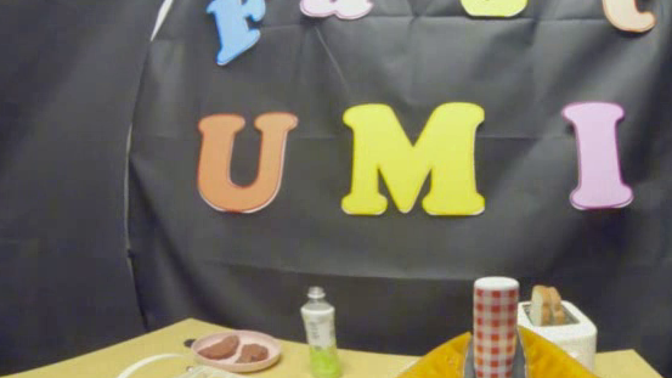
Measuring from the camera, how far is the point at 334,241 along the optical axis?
975 millimetres

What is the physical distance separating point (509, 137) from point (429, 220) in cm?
30.2

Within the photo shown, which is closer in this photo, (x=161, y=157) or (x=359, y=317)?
(x=359, y=317)

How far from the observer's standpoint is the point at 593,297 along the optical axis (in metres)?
0.756

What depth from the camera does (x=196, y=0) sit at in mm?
1216

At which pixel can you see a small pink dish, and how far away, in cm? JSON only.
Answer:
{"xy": [237, 350], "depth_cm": 80.7}

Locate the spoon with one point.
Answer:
[495, 353]

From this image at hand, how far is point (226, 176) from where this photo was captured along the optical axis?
3.547ft

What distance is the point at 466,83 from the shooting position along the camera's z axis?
91.6 cm

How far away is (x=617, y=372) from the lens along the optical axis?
533mm

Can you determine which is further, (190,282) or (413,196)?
(190,282)

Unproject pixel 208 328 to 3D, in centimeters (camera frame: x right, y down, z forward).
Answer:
(-40.1, 42.9, 100.1)

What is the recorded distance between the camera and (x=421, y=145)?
93.4cm

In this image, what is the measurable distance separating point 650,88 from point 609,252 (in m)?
0.513

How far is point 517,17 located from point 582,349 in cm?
95.1

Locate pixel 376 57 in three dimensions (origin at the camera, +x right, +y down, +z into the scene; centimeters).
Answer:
(8.6, -39.6, 99.4)

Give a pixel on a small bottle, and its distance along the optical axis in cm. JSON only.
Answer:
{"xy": [321, 334], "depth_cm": 70.6}

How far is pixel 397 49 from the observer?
980 mm

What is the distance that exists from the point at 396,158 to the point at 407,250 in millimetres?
257

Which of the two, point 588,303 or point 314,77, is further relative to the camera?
point 314,77
